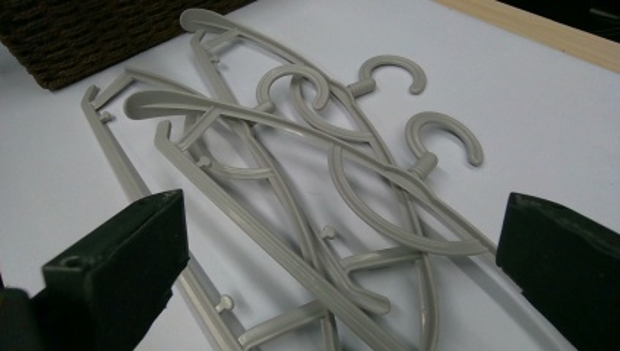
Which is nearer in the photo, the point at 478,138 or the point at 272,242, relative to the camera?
the point at 272,242

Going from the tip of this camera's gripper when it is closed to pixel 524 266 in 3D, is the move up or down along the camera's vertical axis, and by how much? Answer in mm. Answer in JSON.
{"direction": "down", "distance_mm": 17}

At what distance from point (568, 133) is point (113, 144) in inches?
15.51

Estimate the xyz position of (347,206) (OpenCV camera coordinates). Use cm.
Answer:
(2.8, 2.3, 23.6)

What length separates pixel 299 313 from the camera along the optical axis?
0.19 m

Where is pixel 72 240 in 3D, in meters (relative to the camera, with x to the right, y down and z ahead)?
(-0.174, 0.048, 0.231)

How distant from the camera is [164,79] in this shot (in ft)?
1.06

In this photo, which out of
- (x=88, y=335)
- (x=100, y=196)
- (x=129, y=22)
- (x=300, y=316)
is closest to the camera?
(x=88, y=335)

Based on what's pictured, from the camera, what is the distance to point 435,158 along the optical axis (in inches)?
9.41

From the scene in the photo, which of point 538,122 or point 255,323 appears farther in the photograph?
point 538,122

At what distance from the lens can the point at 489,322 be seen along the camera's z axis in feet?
0.61

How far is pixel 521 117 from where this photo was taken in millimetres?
279

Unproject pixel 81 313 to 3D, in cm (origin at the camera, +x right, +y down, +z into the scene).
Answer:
(-3.6, 2.2, 5.0)

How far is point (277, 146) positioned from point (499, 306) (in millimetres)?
195

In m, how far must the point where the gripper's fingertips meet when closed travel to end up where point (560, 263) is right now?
0.07

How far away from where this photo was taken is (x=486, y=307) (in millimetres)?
190

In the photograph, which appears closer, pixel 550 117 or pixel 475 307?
pixel 475 307

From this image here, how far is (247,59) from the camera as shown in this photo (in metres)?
0.35

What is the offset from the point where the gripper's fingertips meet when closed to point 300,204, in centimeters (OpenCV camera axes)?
(-1.6, 1.5, 12.7)

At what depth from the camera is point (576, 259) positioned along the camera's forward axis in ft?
0.22

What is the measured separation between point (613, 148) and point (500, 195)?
0.11 meters

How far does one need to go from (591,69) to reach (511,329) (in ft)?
0.92

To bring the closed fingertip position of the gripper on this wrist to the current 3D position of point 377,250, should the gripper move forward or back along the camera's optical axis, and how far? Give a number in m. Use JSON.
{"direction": "forward", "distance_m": 0.097}

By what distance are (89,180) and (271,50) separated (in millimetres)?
223

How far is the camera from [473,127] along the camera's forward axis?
27.5 cm

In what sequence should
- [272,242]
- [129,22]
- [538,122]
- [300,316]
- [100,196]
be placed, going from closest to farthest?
1. [300,316]
2. [272,242]
3. [100,196]
4. [538,122]
5. [129,22]

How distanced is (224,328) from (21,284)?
0.486ft
